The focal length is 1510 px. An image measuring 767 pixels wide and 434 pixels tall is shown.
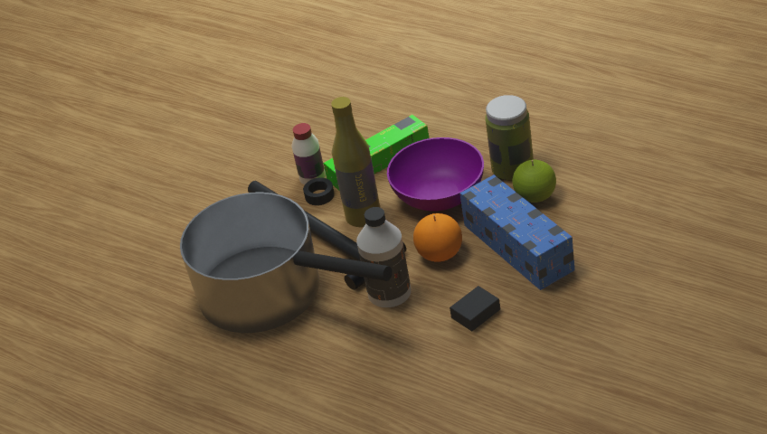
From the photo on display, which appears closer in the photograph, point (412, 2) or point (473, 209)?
point (473, 209)

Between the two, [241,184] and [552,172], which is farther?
[241,184]

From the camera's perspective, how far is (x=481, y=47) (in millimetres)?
2786

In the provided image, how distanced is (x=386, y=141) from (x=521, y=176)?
26.7 centimetres

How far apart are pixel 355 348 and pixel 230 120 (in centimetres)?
65.1

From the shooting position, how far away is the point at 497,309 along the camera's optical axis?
225.7 cm

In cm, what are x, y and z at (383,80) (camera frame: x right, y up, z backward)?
(-0.1, 25.0, -275.3)

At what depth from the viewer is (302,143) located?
2.50 m

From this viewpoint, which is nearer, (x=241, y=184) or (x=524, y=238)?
(x=524, y=238)

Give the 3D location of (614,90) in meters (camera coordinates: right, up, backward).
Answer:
(0.403, 0.220, -2.629)

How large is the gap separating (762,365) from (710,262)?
8.73 inches

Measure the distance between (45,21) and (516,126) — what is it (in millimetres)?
1149

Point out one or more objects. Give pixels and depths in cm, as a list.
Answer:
- box (517, 231): 228.2 cm

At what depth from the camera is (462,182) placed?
2491mm

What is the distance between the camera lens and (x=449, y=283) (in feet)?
7.62

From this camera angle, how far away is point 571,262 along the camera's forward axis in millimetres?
2288

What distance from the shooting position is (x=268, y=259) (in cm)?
241.6

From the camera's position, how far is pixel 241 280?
2.23m
